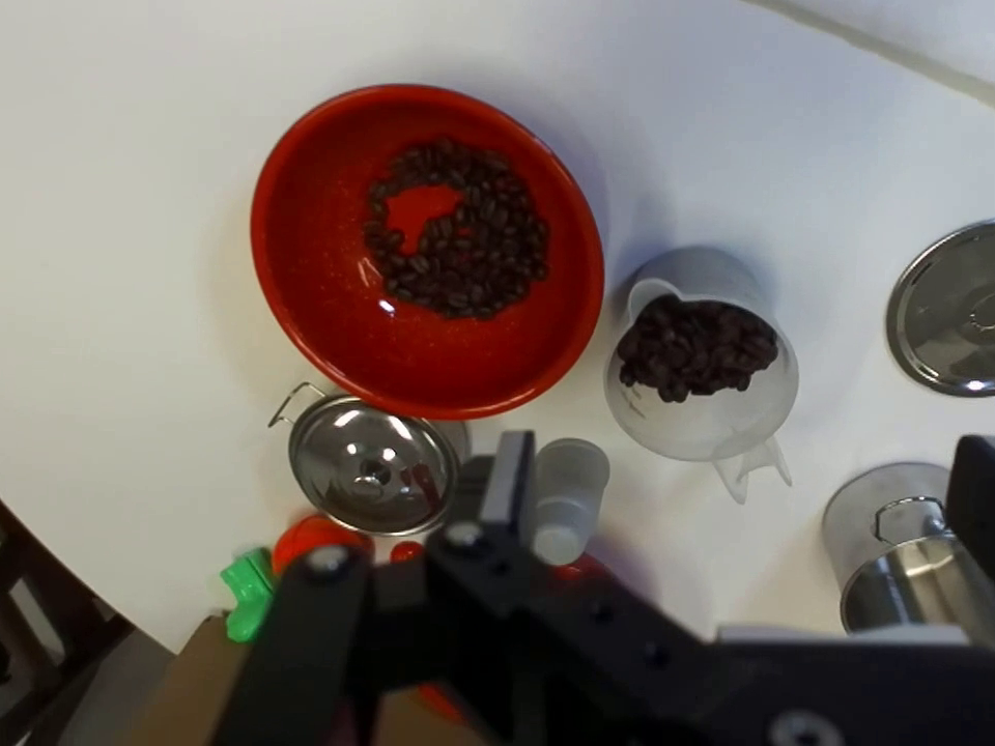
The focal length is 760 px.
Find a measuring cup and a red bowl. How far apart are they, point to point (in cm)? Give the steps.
Measuring cup: pixel (717, 428), depth ≈ 35.8 cm
Red bowl: pixel (436, 369), depth ≈ 39.6 cm
Difference in the image plane ≈ 14.3 cm
Depth difference = 39.6 − 35.8 = 3.8 cm
Distance = √(difference in the image plane² + depth difference²) = √(14.3² + 3.8²) = 14.8 cm
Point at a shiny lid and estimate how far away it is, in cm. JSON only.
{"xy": [372, 457], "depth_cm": 41.5}
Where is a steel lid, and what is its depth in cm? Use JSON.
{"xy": [994, 298], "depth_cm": 37.7}
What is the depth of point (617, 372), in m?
0.34
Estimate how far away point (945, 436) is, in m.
0.42
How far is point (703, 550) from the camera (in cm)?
48.3
